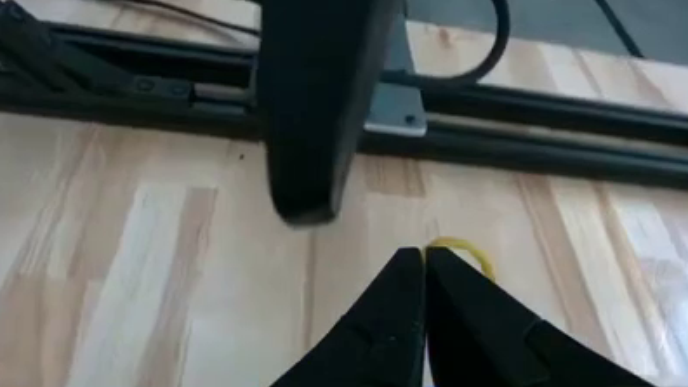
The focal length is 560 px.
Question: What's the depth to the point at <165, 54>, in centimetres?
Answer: I'd say 38.1 cm.

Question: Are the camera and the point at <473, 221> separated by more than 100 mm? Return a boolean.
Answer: true

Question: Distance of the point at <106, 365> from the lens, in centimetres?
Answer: The depth is 25.3 cm.

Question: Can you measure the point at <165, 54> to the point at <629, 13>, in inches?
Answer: That's roughly 108.9 in.

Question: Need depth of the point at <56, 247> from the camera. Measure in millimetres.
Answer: I'd say 290 mm.

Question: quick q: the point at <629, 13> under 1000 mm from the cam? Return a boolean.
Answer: false

